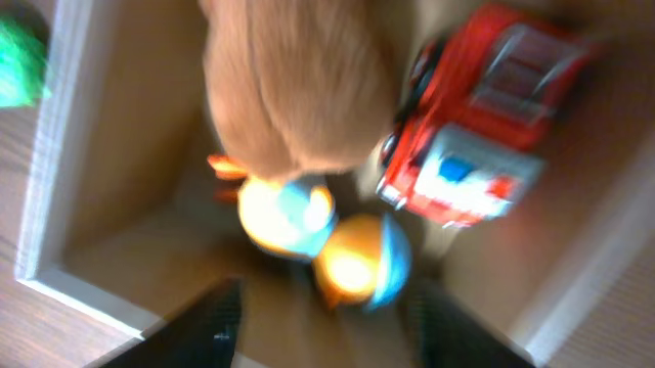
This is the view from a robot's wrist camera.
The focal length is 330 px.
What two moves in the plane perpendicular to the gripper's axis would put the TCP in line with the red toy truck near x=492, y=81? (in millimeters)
Move 68 millimeters right and 53 millimeters up.
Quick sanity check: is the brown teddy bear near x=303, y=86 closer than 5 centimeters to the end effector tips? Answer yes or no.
No
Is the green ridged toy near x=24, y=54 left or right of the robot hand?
Left, I think.
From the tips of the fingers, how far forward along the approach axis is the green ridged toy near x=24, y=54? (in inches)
The green ridged toy near x=24, y=54 is 5.5 inches ahead.
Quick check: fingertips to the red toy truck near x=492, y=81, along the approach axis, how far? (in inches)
About 2.6 inches along the axis.
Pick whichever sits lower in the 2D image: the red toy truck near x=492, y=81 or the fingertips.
The fingertips are lower in the 2D image.
